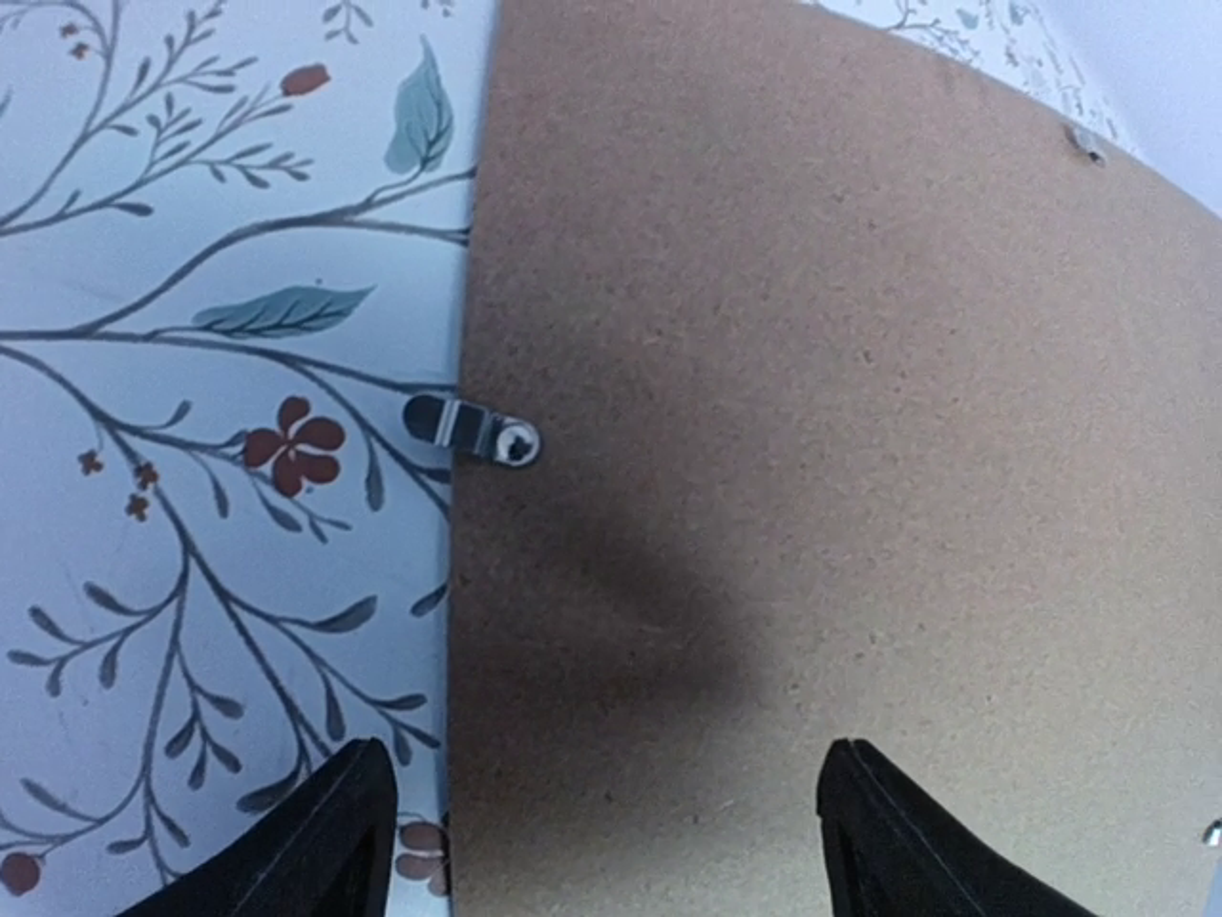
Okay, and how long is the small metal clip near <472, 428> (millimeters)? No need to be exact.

close to 25 mm

